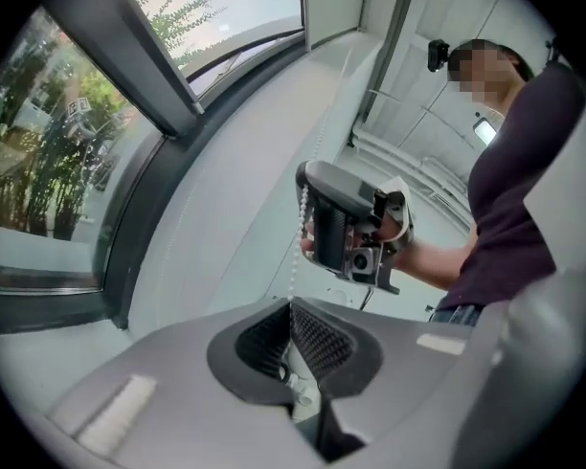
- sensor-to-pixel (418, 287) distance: 63.4 inches
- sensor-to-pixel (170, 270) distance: 10.4 inches
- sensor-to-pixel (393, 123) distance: 53.0 inches
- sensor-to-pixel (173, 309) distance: 10.1 inches
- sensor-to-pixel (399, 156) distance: 57.6 inches
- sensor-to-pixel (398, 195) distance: 5.9 inches
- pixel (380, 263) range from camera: 5.6 inches
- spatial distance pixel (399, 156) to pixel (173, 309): 92.5 inches
